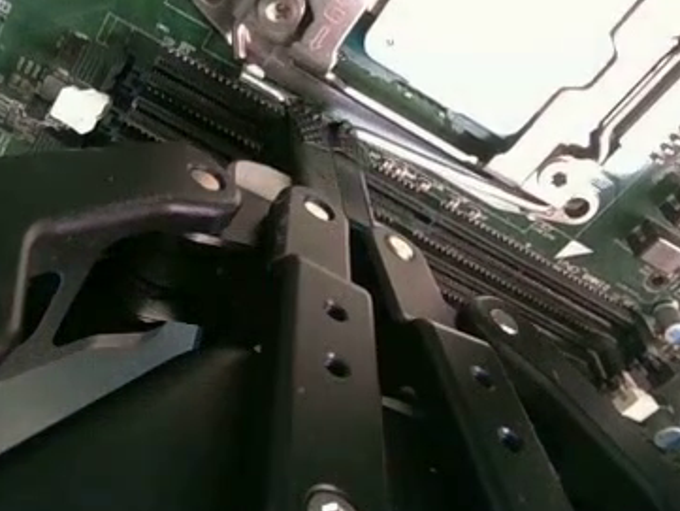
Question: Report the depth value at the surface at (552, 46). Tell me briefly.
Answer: 5.7 in, roughly.

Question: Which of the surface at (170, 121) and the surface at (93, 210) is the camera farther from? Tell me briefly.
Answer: The surface at (170, 121) is the farther one.

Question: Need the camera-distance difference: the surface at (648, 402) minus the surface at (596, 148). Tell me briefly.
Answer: Around 1.0 in deeper.

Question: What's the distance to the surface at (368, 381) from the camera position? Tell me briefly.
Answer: I'd estimate 3.3 in.

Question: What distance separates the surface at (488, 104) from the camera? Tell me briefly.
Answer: Approximately 5.9 in.

